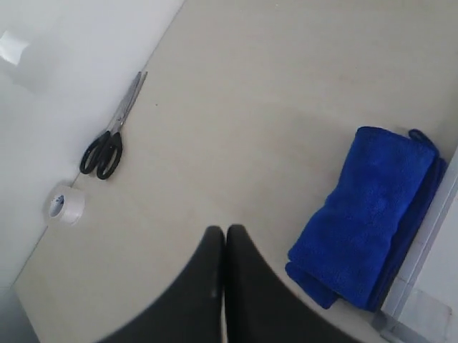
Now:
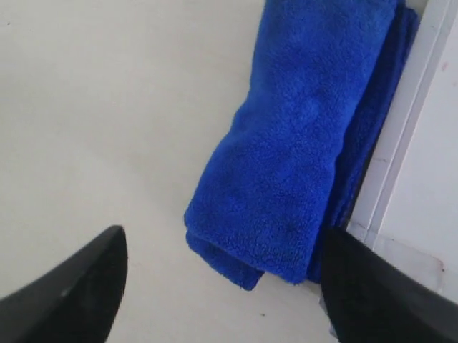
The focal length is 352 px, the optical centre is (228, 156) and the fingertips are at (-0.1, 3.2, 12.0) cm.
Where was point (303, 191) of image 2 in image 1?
[370, 250]
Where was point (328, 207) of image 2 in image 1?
[384, 264]
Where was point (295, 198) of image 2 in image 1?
[365, 254]
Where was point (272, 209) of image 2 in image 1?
[349, 258]
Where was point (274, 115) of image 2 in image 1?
[359, 203]
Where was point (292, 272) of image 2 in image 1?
[358, 300]
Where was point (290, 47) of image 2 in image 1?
[371, 167]
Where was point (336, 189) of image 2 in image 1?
[390, 254]
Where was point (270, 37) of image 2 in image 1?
[358, 158]
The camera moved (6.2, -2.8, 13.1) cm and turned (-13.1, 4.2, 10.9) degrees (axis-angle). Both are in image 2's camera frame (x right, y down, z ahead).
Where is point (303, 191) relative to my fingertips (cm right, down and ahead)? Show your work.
In image 1: (370, 250)
Lens distortion: small
Without the rotation = (370, 250) rotated by (13.1, -4.2, -10.9) degrees = (345, 142)
Disparity in y = 142 - 191 = -49 px
Pixels from centre = 142 - 156 = -14 px
Depth = (focal length * move down - pixels from centre * move ahead) / disparity = (352 * (-2.8) - (-14) * 13.1) / (-49) = (-985.6 - (-183.4)) / (-49) = -802.2 / (-49) = 16.4 cm
Right of the camera = (x - centre x) * depth / focal length = (303 - 228) * 16.4 / 352 = 3.5 cm
Down from the camera = (y - centre y) * depth / focal length = (191 - 156) * 16.4 / 352 = 1.6 cm
From the fingertips = (right, down, depth) - fingertips = (3.5, 1.6, 16.4) - (-0.1, 3.2, 12.0) = (3.6, -1.6, 4.4) cm
If I closed now, would that point be between the fingertips? no
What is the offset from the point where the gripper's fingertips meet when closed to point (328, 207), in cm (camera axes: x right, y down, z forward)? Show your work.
In image 1: (384, 264)
Lens distortion: small
Without the rotation = (384, 264) rotated by (13.1, -4.2, -10.9) degrees = (359, 152)
Disparity in y = 152 - 207 = -55 px
Pixels from centre = 152 - 156 = -4 px
Depth = (focal length * move down - pixels from centre * move ahead) / disparity = (352 * (-2.8) - (-4) * 13.1) / (-55) = (-985.6 - (-52.4)) / (-55) = -933.2 / (-55) = 17.0 cm
Right of the camera = (x - centre x) * depth / focal length = (328 - 228) * 17.0 / 352 = 4.8 cm
Down from the camera = (y - centre y) * depth / focal length = (207 - 156) * 17.0 / 352 = 2.5 cm
From the fingertips = (right, down, depth) - fingertips = (4.8, 2.5, 17.0) - (-0.1, 3.2, 12.0) = (4.9, -0.7, 5.0) cm
If I closed now, would that point be between the fingertips? no
